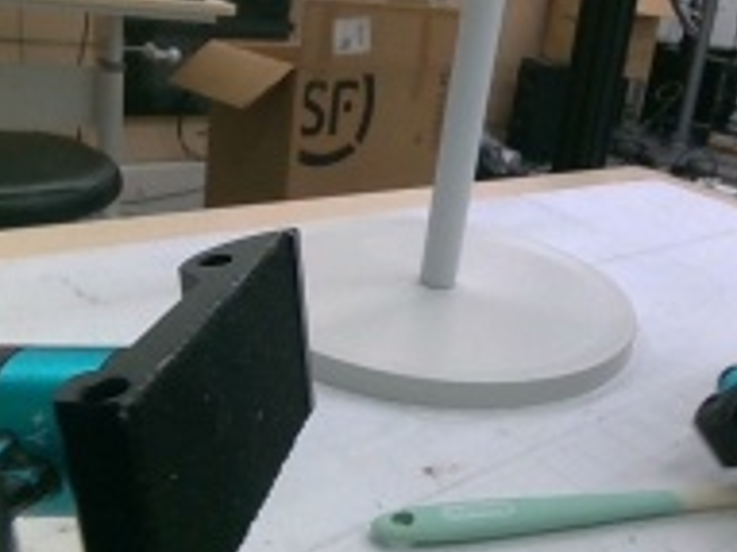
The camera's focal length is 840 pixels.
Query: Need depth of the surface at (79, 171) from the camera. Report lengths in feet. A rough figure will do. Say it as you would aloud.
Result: Four feet.
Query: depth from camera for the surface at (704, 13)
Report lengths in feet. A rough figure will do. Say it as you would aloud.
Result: Eleven feet.
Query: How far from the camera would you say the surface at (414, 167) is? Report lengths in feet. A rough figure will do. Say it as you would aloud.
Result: Seven feet.
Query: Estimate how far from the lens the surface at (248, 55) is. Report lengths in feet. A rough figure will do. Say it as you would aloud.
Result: Six feet.
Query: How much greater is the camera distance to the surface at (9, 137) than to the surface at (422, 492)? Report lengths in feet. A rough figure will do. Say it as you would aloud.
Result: Four feet.
